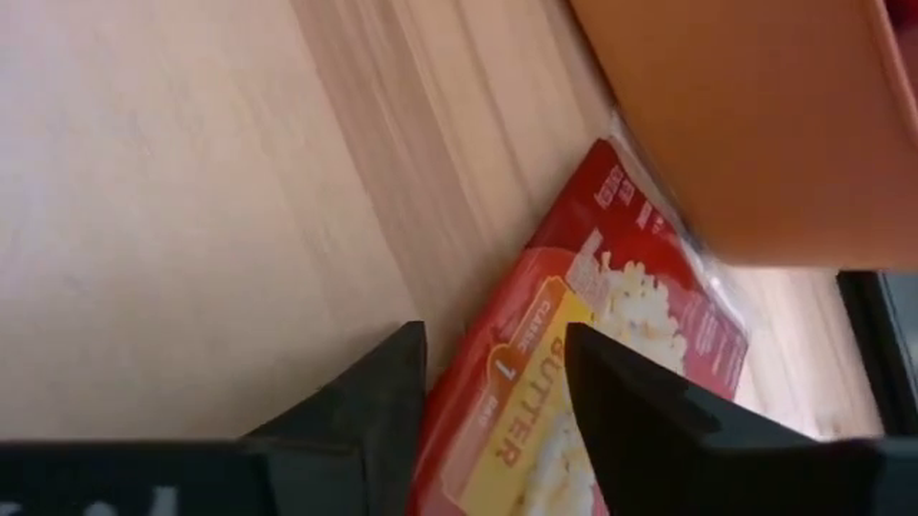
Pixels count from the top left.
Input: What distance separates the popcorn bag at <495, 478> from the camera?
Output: That's 10.4 centimetres.
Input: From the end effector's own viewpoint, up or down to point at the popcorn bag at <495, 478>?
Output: Camera frame says down.
